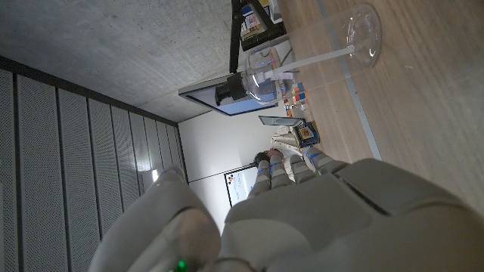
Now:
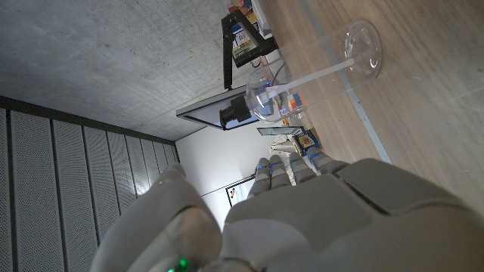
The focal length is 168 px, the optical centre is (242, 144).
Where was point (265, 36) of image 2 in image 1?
[274, 21]
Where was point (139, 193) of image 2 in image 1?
[139, 169]
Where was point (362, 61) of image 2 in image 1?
[362, 49]
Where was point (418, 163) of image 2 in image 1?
[403, 155]
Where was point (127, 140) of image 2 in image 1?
[131, 118]
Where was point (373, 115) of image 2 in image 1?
[368, 106]
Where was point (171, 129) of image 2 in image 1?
[174, 110]
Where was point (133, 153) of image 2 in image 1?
[136, 132]
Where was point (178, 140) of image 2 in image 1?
[181, 122]
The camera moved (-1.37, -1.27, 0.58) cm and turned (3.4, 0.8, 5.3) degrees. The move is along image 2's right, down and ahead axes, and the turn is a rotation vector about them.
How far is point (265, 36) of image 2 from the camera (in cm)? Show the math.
Same point in image 1: (274, 21)
Lens distortion: small, but non-square pixels can throw off triangulation
Depth ≈ 71.1 cm
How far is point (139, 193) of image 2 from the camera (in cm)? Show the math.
Same point in image 1: (139, 169)
Lens distortion: small
With the camera's turn undone = (139, 169) rotated by (-3.4, -0.8, -5.3) degrees = (138, 189)
Shift in y = 189 - 193 = -4 px, too small to triangulate
Depth ≈ 165.3 cm
